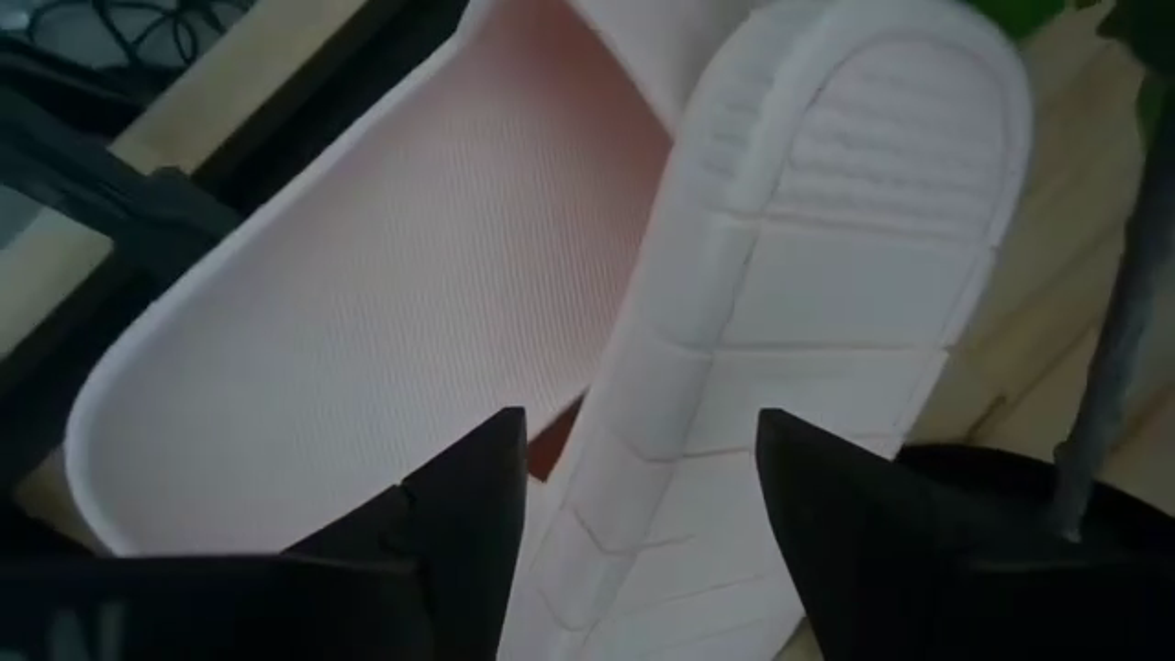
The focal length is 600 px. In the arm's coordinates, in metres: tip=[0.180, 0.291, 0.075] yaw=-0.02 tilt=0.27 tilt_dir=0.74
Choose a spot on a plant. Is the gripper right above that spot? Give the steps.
Plant: pixel (1148, 235)
Spot straight below the gripper: (638, 429)
Gap right in the image ≈ 0.139 m
Gap up in the image ≈ 0.036 m
Image right, in the arm's axes = (cos(yaw), sin(yaw)) = (cos(-0.02), sin(-0.02)) = (1.000, -0.020)
Image up, in the arm's axes = (-sin(yaw), cos(yaw)) = (0.020, 1.000)
Move = gap right × image right + gap up × image up = 0.139 × (1.000, -0.020) + 0.036 × (0.020, 1.000) = (0.140, 0.033) m
New position = tip + move = (0.180, 0.291) + (0.140, 0.033) = (0.320, 0.324) m
Distance to move = √(0.140² + 0.033²) = 0.144 m
Lined up (within 0.02 m)? 0.144 ≥ 0.02, so no
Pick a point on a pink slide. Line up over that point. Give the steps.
Pink slide: pixel (663, 208)
Spot straight below the gripper: (638, 429)
Gap right in the image ≈ 0.003 m
Gap up in the image ≈ 0.041 m
Image right, in the arm's axes = (cos(yaw), sin(yaw)) = (cos(-0.02), sin(-0.02)) = (1.000, -0.020)
Image up, in the arm's axes = (-sin(yaw), cos(yaw)) = (0.020, 1.000)
Move = gap right × image right + gap up × image up = 0.003 × (1.000, -0.020) + 0.041 × (0.020, 1.000) = (0.004, 0.041) m
New position = tip + move = (0.180, 0.291) + (0.004, 0.041) = (0.184, 0.332) m
Distance to move = √(0.004² + 0.041²) = 0.041 m
Lined up before the move (within 0.02 m)? 0.041 ≥ 0.02, so no
